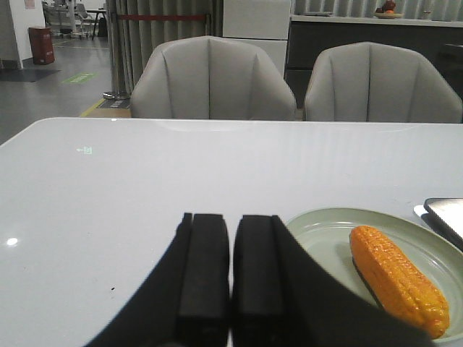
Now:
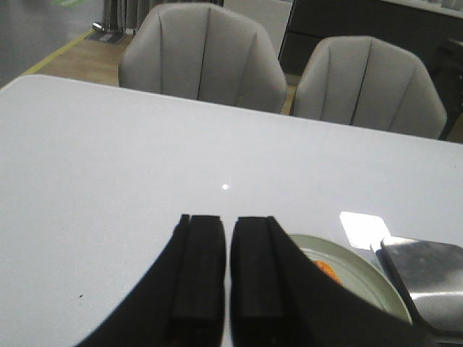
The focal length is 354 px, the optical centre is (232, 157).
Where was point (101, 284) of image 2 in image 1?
[133, 275]
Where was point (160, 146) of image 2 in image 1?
[178, 156]
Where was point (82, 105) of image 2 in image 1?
[98, 134]
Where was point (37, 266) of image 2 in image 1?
[64, 266]
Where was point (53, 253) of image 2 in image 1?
[80, 254]
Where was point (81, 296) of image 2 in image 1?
[113, 288]
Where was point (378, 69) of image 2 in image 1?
[383, 70]
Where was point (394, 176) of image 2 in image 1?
[423, 154]
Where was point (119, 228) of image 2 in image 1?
[145, 226]
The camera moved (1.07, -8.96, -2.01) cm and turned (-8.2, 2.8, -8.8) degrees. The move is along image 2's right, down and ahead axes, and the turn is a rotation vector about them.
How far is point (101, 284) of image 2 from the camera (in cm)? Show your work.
In image 1: (133, 275)
Lens distortion: small
Without the rotation = (133, 275) rotated by (8.2, -2.8, 8.8) degrees = (105, 205)
Parallax in y = 205 - 284 = -79 px
Pixels from centre = 205 - 157 = 48 px
Depth = (focal length * move down - pixels from centre * move ahead) / parallax = (354 * (-8.96) - 48 * (-2.01)) / (-79) = (-3171.84 - (-96.48)) / (-79) = -3075.36 / (-79) = 38.9 cm
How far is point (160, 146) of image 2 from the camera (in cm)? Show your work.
In image 1: (178, 156)
Lens distortion: small
Without the rotation = (178, 156) rotated by (8.2, -2.8, 8.8) degrees = (164, 95)
Parallax in y = 95 - 146 = -51 px
Pixels from centre = 95 - 157 = -62 px
Depth = (focal length * move down - pixels from centre * move ahead) / parallax = (354 * (-8.96) - (-62) * (-2.01)) / (-51) = (-3171.84 - 124.62) / (-51) = -3296.46 / (-51) = 64.6 cm
